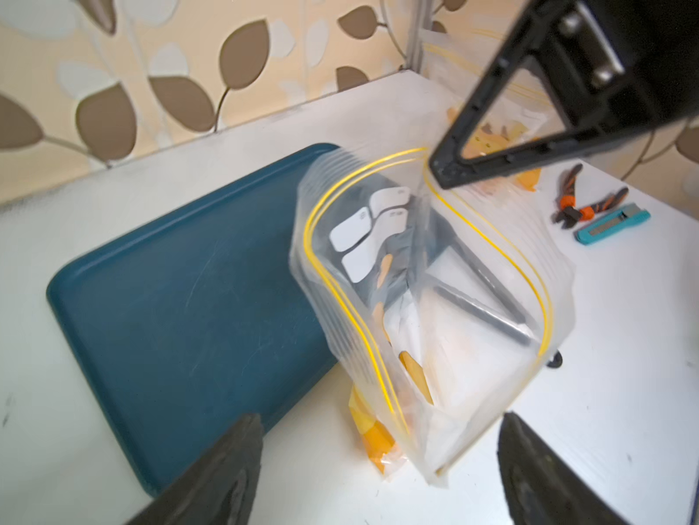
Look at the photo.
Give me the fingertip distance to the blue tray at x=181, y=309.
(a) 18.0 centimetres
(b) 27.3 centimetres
(b)
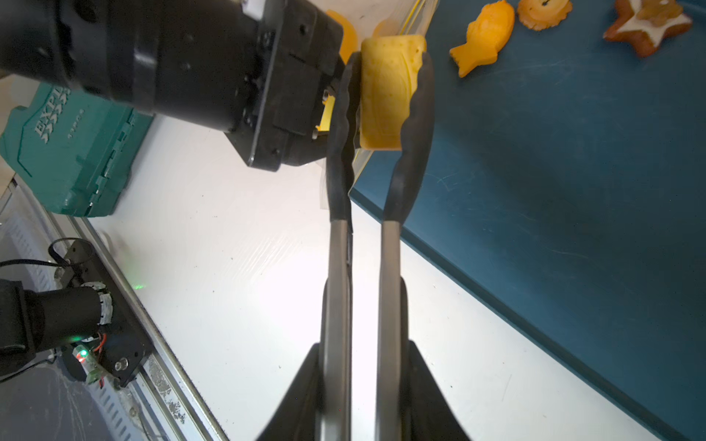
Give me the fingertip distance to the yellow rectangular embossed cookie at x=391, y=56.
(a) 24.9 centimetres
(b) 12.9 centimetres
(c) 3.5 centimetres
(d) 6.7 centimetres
(b)
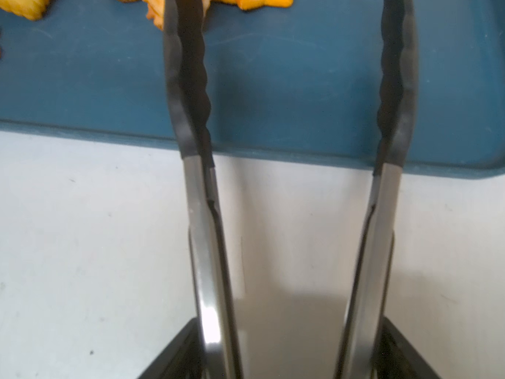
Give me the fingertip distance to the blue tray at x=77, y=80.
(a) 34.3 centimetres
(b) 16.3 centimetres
(b)
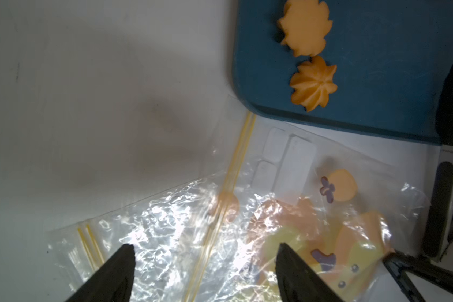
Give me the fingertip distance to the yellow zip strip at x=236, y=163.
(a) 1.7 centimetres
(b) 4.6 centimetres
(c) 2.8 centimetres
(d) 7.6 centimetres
(d)
